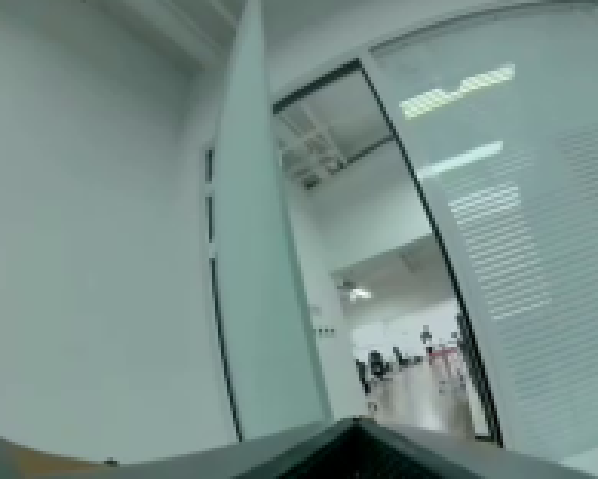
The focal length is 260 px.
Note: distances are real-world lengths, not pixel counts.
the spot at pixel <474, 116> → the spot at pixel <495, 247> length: 454 mm
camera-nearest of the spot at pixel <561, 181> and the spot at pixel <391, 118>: the spot at pixel <561, 181>
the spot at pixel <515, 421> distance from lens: 369 mm
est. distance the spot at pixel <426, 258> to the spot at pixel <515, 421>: 2989 mm
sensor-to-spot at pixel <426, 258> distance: 3110 mm
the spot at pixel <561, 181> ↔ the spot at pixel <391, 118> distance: 585 mm
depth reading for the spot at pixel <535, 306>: 447 mm
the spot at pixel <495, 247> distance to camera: 550 mm
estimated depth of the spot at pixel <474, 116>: 691 mm
